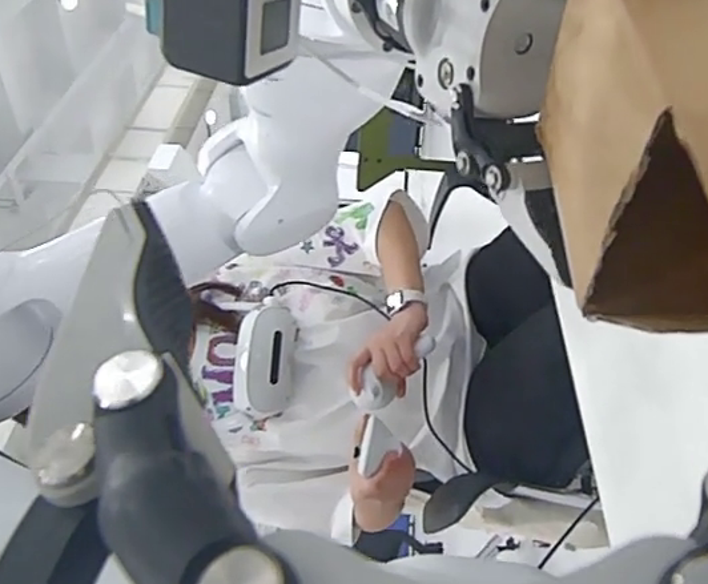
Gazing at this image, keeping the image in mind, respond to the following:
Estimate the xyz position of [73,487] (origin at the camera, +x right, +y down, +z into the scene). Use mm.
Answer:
(-32, 22, 87)

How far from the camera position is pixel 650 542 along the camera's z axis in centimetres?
6.3

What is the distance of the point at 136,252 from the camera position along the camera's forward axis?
4.35 inches

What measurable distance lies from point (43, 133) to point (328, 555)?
639.5 centimetres

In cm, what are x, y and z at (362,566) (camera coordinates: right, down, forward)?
(0.1, 2.7, 6.9)

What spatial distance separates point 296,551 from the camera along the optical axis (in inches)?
2.80

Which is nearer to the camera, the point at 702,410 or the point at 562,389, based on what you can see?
the point at 702,410

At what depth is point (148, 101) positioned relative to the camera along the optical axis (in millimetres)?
6466

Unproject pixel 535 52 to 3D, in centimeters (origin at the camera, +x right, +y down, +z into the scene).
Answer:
(6.1, -8.3, 20.5)

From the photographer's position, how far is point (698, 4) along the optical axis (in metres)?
0.130

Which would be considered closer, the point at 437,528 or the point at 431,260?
the point at 437,528

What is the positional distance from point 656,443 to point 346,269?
2.571 feet

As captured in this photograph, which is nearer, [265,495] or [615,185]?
[615,185]

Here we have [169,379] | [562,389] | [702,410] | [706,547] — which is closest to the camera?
[706,547]

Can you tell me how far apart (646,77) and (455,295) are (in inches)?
35.02

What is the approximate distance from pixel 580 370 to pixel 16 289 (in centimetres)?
46.4

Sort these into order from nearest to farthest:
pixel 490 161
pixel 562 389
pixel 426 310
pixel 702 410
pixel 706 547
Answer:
pixel 706 547, pixel 490 161, pixel 702 410, pixel 562 389, pixel 426 310

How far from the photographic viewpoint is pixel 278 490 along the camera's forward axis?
3.425 feet

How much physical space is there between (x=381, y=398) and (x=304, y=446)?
16.1 centimetres

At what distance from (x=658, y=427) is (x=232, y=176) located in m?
0.412

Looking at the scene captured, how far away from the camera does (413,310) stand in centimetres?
95.3

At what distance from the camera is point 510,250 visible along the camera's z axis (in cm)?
89.4

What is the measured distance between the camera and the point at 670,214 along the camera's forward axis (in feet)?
0.463
